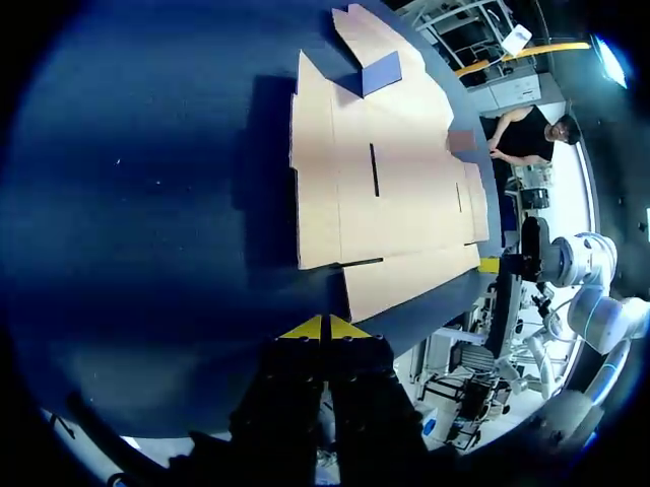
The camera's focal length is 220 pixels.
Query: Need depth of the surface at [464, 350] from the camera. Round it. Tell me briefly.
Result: Somewhere near 139 cm.
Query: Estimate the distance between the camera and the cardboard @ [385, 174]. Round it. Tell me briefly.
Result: About 16 cm from the camera.
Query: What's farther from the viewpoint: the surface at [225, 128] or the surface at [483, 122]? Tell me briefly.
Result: The surface at [483, 122] lies farther out.
